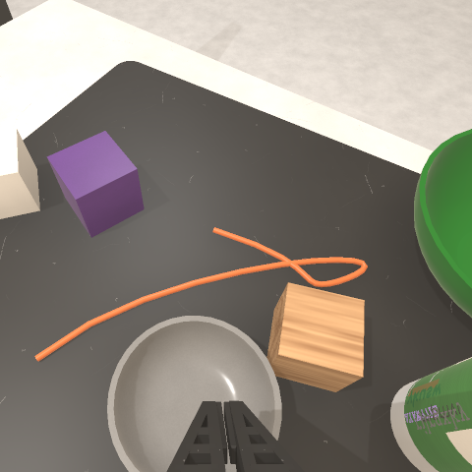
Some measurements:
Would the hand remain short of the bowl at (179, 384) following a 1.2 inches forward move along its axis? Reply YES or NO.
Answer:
YES
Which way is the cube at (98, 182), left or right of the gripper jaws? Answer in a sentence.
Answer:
Horizontally, the cube at (98, 182) is offset from the gripper to the left.
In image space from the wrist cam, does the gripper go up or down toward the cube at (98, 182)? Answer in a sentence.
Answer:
To line up on the cube at (98, 182), the camera view shows the gripper should go up.
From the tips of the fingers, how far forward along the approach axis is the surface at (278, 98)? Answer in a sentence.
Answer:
The approach depth from the fingertips to the surface at (278, 98) is about 9.0 inches.
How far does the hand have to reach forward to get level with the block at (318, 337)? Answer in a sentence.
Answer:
In the gripper's forward direction, the gap from the tips to the block at (318, 337) measures 2.0 inches.
